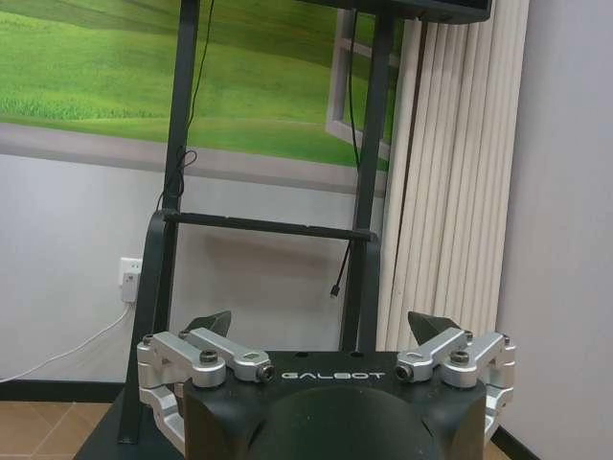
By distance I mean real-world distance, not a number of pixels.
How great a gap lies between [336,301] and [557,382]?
0.618 metres

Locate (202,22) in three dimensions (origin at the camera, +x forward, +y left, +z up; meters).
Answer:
(1.059, 0.285, 0.602)

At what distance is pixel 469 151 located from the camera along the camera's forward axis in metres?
1.078

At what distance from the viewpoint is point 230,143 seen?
1.107m

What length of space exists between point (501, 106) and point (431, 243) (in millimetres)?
451

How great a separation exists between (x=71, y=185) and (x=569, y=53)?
140.6cm

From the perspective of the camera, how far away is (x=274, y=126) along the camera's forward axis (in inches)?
44.27

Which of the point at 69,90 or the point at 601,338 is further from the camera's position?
the point at 69,90

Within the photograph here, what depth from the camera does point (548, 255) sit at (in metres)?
0.997

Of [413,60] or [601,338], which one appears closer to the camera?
[601,338]

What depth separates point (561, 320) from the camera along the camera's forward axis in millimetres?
943

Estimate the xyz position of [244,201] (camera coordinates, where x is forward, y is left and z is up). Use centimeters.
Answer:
(112.9, 17.3, 9.4)

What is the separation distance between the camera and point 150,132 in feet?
3.504

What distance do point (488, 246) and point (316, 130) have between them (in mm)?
623

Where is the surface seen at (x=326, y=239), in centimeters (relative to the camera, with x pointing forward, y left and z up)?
(117.5, -7.5, -1.9)

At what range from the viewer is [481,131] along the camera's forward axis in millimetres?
1080

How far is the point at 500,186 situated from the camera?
109.9 cm

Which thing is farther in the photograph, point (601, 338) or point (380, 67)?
point (380, 67)

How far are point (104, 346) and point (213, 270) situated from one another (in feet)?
1.255

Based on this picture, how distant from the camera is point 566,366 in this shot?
0.922m

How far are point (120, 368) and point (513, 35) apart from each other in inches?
59.46
